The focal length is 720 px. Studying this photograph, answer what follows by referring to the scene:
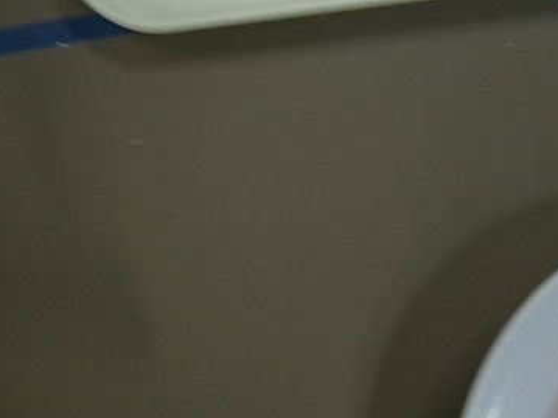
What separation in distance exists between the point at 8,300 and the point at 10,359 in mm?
22

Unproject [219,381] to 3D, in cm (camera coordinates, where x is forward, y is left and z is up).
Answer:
(27.4, 2.3, -6.6)

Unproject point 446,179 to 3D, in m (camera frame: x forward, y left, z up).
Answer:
(0.292, -0.067, 0.012)

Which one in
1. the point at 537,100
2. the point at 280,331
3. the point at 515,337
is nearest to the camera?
the point at 515,337

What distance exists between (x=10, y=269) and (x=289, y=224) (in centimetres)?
10.7

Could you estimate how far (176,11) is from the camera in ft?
0.89

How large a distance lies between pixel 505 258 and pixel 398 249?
0.144 ft

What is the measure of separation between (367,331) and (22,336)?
13.1cm

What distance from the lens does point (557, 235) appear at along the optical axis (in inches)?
11.69

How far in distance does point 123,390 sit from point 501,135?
180 mm

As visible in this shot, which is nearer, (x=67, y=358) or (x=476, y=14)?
(x=67, y=358)

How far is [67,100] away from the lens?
272mm

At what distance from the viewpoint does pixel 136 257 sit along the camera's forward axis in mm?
273

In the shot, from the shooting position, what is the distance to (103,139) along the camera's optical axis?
27.3 cm

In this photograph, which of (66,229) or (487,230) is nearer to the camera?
(66,229)

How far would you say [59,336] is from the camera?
0.875ft

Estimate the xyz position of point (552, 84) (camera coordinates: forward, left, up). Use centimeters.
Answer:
(30.1, -11.2, 5.1)

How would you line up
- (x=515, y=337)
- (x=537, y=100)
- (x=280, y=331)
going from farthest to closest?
(x=537, y=100) → (x=280, y=331) → (x=515, y=337)

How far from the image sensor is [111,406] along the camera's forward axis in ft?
0.88

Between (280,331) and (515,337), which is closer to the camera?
(515,337)

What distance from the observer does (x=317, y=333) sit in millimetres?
280

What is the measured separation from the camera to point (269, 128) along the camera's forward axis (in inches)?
11.14

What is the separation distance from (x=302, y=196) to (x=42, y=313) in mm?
108
